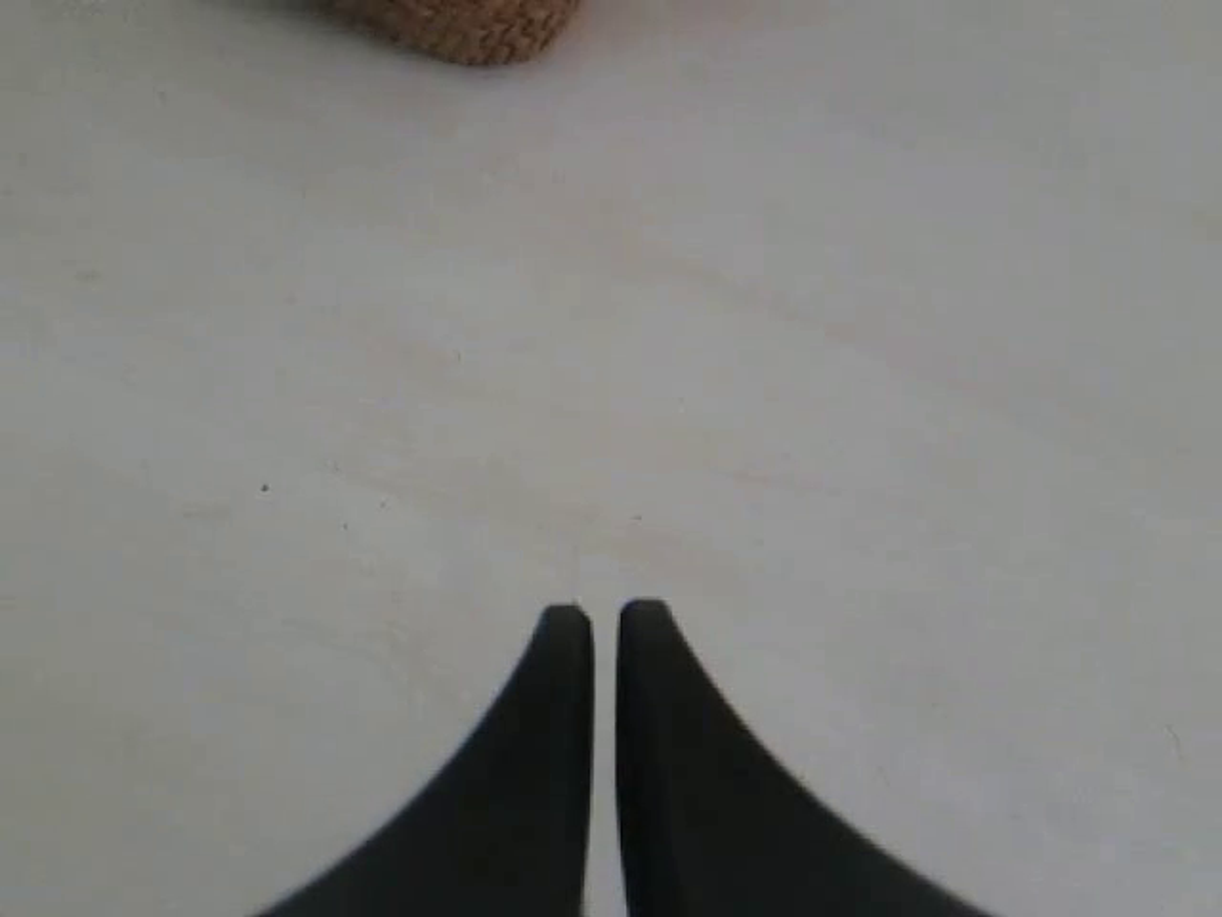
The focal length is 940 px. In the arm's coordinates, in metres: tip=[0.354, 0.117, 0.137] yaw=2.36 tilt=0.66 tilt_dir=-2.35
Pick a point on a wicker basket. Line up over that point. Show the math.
Wicker basket: pixel (478, 33)
Spot straight below the gripper: (593, 689)
Error right in the image ≈ -0.040 m
Error up in the image ≈ 0.199 m
Image right, in the arm's axes = (cos(yaw), sin(yaw)) = (cos(2.36), sin(2.36)) = (-0.710, 0.704)
Image up, in the arm's axes = (-sin(yaw), cos(yaw)) = (-0.704, -0.710)
Move = error right × image right + error up × image up = -0.040 × (-0.710, 0.704) + 0.199 × (-0.704, -0.710) = (-0.112, -0.169) m
New position = tip + move = (0.354, 0.117) + (-0.112, -0.169) = (0.242, -0.052) m
Length of the move = √((-0.112)² + (-0.169)²) = 0.203 m
Lined up before moving (within 0.02 m)? 0.203 ≥ 0.02, so no
